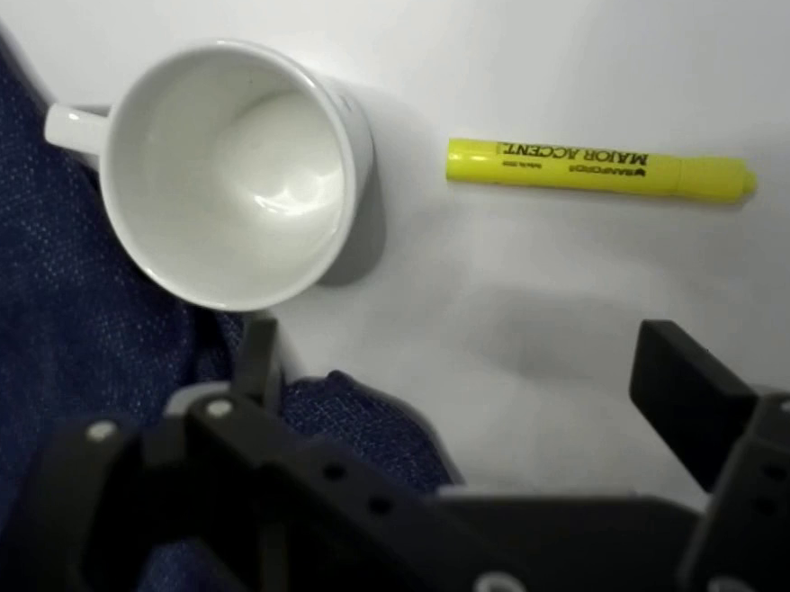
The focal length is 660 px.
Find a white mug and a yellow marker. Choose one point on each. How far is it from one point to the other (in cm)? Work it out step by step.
White mug: pixel (230, 143), depth ~ 30.7 cm
Yellow marker: pixel (510, 163), depth ~ 27.5 cm
Difference in the image plane ~ 12.2 cm
Depth difference = 30.7 - 27.5 = 3.2 cm
Total distance = sqrt(difference in the image plane**2 + depth difference**2) = sqrt(12.2**2 + 3.2**2) = 12.6 cm
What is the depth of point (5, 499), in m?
0.375
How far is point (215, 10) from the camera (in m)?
0.299
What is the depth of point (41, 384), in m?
0.334
